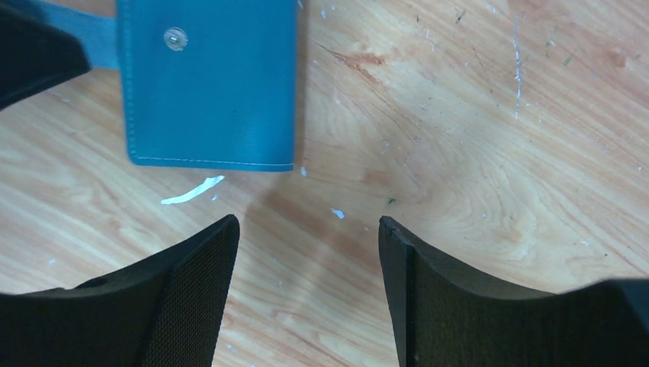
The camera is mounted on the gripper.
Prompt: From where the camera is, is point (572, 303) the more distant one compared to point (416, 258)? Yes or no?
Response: No.

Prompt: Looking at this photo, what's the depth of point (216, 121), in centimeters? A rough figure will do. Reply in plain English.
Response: Close to 14 cm.

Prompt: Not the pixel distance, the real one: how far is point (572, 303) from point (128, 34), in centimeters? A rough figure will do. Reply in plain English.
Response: It's about 16 cm.

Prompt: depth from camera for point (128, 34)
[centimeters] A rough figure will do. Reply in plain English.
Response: 14 cm or so.

